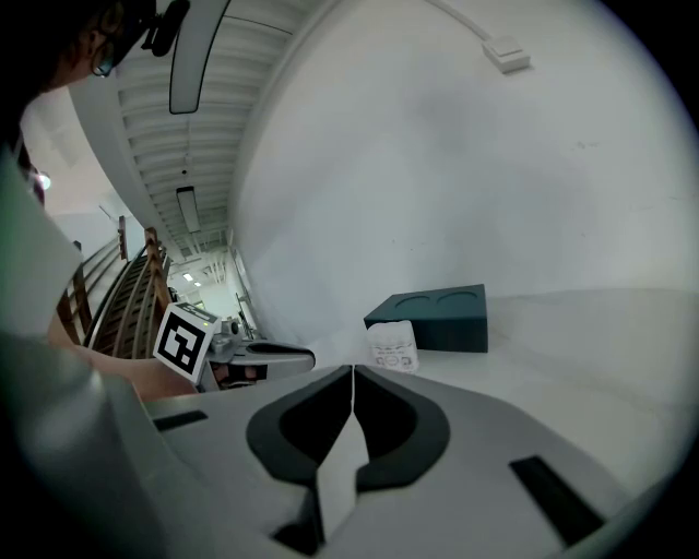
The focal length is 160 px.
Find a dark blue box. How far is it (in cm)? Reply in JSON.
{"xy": [437, 318], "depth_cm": 25.5}
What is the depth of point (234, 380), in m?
0.147
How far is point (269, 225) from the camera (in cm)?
114.3
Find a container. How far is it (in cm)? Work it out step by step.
Position in the image: (392, 345)
Edge pixels: (369, 351), (415, 345)
Size in the image = sqrt((415 - 369)**2 + (351 - 345)**2) = 46 px
True size ~ 7.2 cm
Distance = focal length * true size / size in the image = 160 * 7.2 / 46 = 25.0 cm
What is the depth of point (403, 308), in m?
0.343
